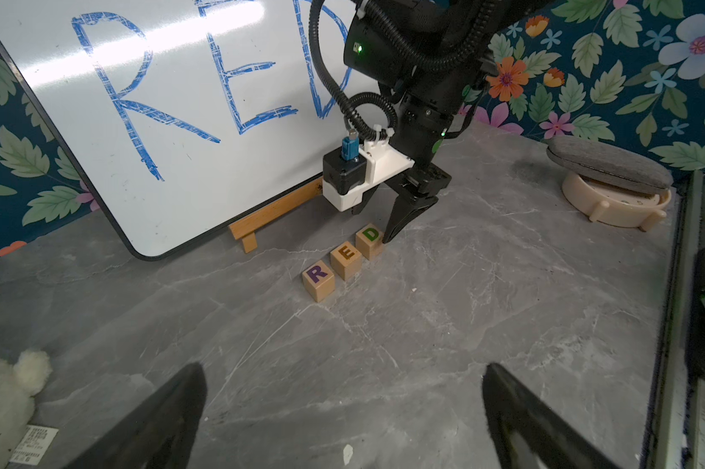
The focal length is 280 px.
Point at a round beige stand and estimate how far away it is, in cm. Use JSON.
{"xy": [611, 205], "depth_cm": 42.8}
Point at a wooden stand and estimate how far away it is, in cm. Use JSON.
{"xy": [244, 228], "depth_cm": 37.2}
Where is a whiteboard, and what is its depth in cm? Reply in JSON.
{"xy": [159, 55], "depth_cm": 30.4}
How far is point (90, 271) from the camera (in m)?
0.384
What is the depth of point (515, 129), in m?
0.671
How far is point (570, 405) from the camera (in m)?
0.278
